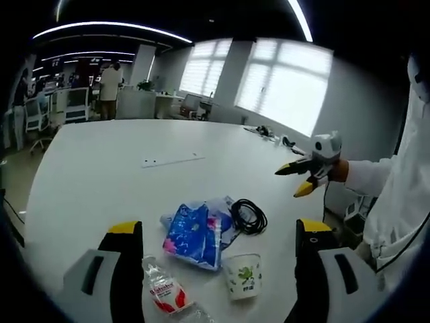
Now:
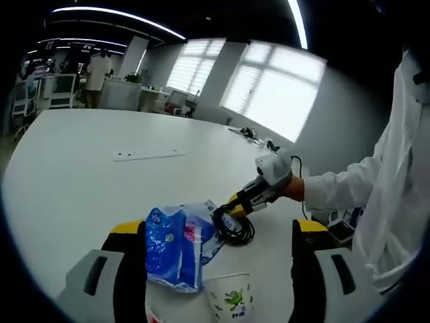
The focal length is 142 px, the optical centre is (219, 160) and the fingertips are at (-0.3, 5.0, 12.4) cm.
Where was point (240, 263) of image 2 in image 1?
[254, 248]
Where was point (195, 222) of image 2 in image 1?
[216, 215]
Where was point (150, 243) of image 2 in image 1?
[179, 231]
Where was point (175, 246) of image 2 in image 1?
[199, 233]
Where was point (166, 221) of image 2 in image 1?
[192, 214]
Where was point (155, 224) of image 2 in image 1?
[183, 217]
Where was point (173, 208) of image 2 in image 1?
[197, 203]
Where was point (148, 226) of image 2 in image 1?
[177, 219]
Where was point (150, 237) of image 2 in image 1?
[179, 227]
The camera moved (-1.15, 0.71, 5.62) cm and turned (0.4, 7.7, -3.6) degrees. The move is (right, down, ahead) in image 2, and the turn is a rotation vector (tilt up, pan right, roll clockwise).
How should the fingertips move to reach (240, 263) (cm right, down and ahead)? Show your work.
Same point in image 1: (254, 248)
Lens distortion: too large to triangulate
Depth ≈ 22.5 cm
Right of the camera ≈ 4.3 cm
Down from the camera ≈ 20.5 cm
Offset = (right, down, depth) - fingertips = (4.3, 20.5, 22.5) - (-0.3, 5.0, 12.4) = (4.6, 15.5, 10.1) cm
Between the fingers? no
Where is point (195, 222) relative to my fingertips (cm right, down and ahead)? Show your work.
Same point in image 1: (216, 215)
Lens distortion: small
Corrected for the turn = (216, 215) rotated by (-0.4, -7.7, 3.6) degrees = (193, 216)
Parallax in y = 216 - 222 = -6 px, too small to triangulate
Depth ≈ 25.8 cm
Right of the camera ≈ -4.6 cm
Down from the camera ≈ 12.3 cm
Offset = (right, down, depth) - fingertips = (-4.6, 12.3, 25.8) - (-0.3, 5.0, 12.4) = (-4.3, 7.3, 13.4) cm
Between the fingers? no
